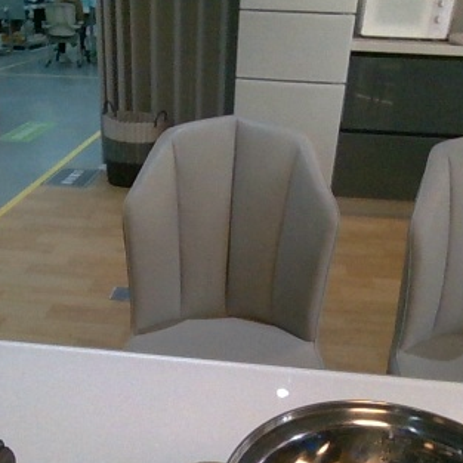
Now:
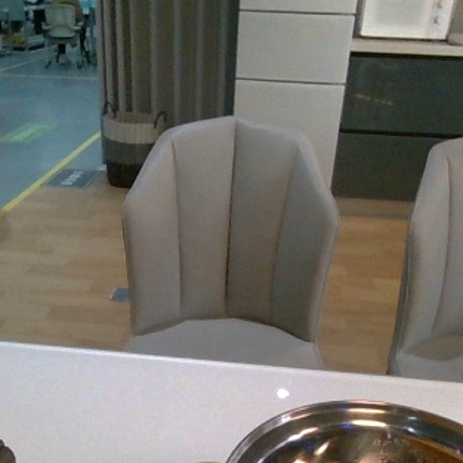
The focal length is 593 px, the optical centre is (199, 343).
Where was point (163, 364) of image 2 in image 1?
[163, 364]
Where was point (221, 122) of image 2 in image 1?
[221, 121]
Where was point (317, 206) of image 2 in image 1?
[317, 206]
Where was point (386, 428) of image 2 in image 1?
[388, 428]
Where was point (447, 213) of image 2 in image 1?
[448, 213]
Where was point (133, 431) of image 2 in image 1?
[134, 430]
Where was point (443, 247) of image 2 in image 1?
[443, 247]
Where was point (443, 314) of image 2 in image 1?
[443, 314]
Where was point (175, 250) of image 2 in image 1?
[175, 249]
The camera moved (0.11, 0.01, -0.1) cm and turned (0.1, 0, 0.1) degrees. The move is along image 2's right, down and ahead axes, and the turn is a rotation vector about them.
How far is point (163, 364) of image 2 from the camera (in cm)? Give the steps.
Same point in image 1: (163, 364)
Lens distortion: small
Corrected for the turn = (163, 364) rotated by (-0.1, 0, -0.1) degrees = (163, 365)
Shift in y = 365 − 364 = 1 px, too small to triangulate
Depth by eye ≈ 79.3 cm
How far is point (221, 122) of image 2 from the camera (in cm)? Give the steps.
Same point in image 1: (221, 121)
Lens distortion: small
Corrected for the turn = (221, 121) rotated by (-0.1, 0, -0.1) degrees = (221, 122)
Shift in x = 221 − 221 = 0 px, too small to triangulate
Depth by eye ≈ 137.2 cm
